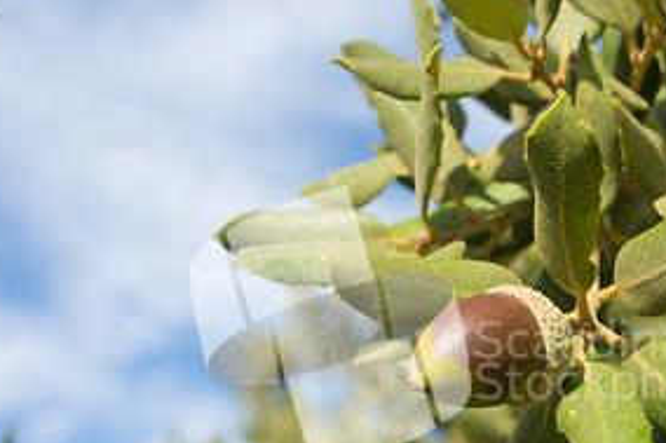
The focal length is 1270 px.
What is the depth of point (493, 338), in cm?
20.1
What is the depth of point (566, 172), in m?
0.200
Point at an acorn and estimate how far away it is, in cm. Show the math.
Position in the image: (493, 350)
Edge pixels: (411, 369), (571, 334)
Apparent size = √((571 − 411)² + (369 − 334)²) = 164 px
Real size ≈ 2.6 cm
Distance from the camera = focal length × real size / apparent size = 1270 × 2.6 / 164 = 20.1 cm
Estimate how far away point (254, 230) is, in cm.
23.7
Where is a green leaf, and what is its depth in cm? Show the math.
Position in the image: (566, 193)
Edge pixels: (559, 94), (573, 294)
Apparent size = √((573 − 559)² + (294 − 94)²) = 200 px
Real size ≈ 3.2 cm
Distance from the camera = focal length × real size / apparent size = 1270 × 3.2 / 200 = 20.3 cm
